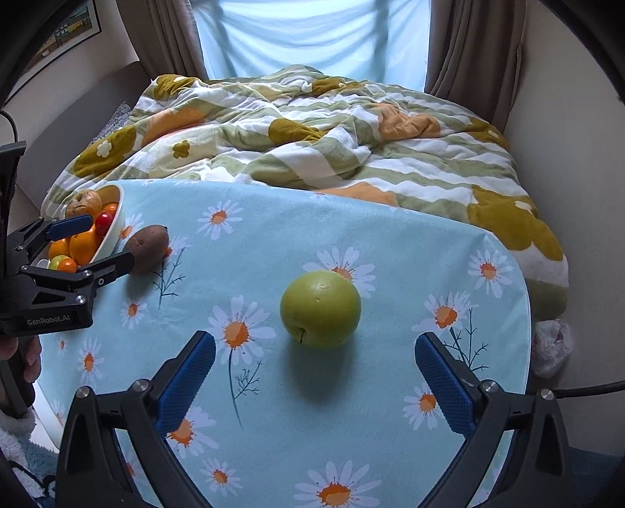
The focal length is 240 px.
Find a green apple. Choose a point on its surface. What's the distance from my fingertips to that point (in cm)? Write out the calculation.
Where the fingertips would meet: pixel (314, 333), depth ≈ 12.9 cm
Green apple: pixel (320, 306), depth ≈ 14.2 cm
Forward = object depth − fingertip depth = 14.2 − 12.9 = 1.3 cm
Right of the fingertips ≈ 0.3 cm
Down from the fingertips ≈ -1.4 cm
Distance = √(forward² + right² + down²) = √(1.3² + 0.3² + (-1.4)²) = 1.9 cm
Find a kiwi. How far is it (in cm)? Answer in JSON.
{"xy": [148, 244], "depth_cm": 19.8}
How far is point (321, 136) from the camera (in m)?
0.57
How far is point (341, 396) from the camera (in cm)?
15.5
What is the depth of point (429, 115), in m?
0.59
